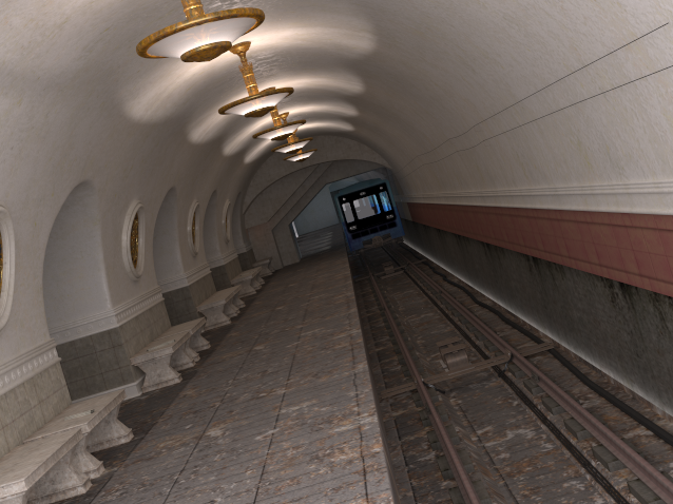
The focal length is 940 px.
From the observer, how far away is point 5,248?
8.65 metres

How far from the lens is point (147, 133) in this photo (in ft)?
42.4

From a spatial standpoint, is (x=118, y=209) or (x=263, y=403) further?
(x=118, y=209)

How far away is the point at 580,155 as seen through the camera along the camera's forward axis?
8480mm

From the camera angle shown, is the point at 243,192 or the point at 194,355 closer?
the point at 194,355

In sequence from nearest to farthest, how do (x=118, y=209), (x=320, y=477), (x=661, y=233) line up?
(x=320, y=477) < (x=661, y=233) < (x=118, y=209)

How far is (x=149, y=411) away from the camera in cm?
1115

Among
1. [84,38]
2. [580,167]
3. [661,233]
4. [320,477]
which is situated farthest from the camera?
[580,167]

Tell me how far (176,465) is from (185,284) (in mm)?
10822

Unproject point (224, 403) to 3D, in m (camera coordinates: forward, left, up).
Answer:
(10.24, 1.22, -1.64)

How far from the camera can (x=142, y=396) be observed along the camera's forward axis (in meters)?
12.5

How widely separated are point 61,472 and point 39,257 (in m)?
2.67

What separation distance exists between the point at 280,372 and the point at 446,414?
1.99 m

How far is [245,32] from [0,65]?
1.89m

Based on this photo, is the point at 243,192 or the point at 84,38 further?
the point at 243,192

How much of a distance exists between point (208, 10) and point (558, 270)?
5.34 metres

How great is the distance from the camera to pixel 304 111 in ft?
72.1

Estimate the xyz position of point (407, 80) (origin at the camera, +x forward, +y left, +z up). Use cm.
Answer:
(1356, -104, 250)

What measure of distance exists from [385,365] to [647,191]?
8.66 meters

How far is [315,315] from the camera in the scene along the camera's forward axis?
619 inches

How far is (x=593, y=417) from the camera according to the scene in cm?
866

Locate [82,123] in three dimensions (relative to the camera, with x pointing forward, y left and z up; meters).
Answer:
(9.88, 2.72, 1.37)

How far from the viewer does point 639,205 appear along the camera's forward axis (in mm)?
7334
